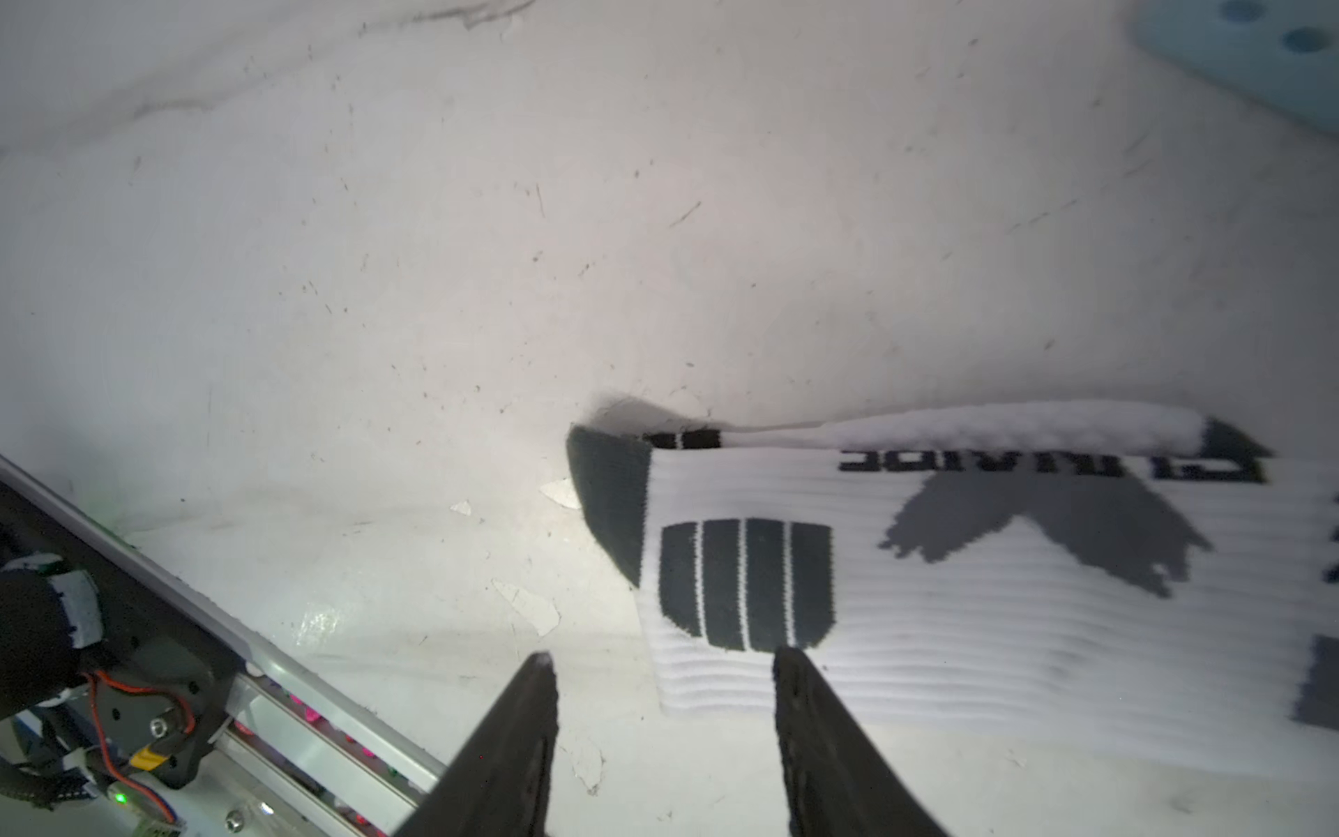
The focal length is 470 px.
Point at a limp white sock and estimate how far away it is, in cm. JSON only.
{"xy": [1095, 597], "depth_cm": 12.5}
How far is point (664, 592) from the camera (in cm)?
15.8
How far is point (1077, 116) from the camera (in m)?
0.14
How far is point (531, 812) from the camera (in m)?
0.08
